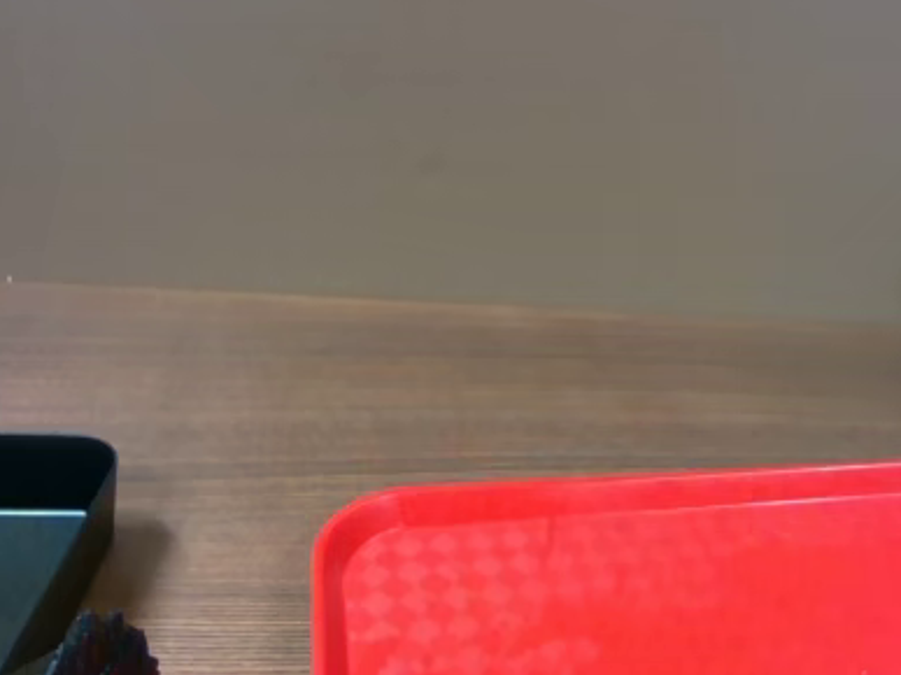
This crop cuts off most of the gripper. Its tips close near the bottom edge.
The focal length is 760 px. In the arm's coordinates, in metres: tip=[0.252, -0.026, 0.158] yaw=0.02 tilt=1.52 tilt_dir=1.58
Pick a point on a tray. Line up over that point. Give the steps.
Tray: pixel (608, 641)
Going straight down, the gripper lands: below the picture
Offset right in the picture ≈ 0.055 m
Offset up in the picture ≈ 0.162 m
Picture right, in the arm's axes = (cos(yaw), sin(yaw)) = (cos(0.02), sin(0.02)) = (1.000, 0.020)
Picture up, in the arm's axes = (-sin(yaw), cos(yaw)) = (-0.020, 1.000)
Move = offset right · picture right + offset up · picture up = 0.055 · (1.000, 0.020) + 0.162 · (-0.020, 1.000) = (0.052, 0.163) m
Target = tip + move = (0.252, -0.026) + (0.052, 0.163) = (0.304, 0.137) m
Distance to move = √(0.052² + 0.163²) = 0.171 m
Lined up already (within 0.02 m)? 0.171 ≥ 0.02, so no
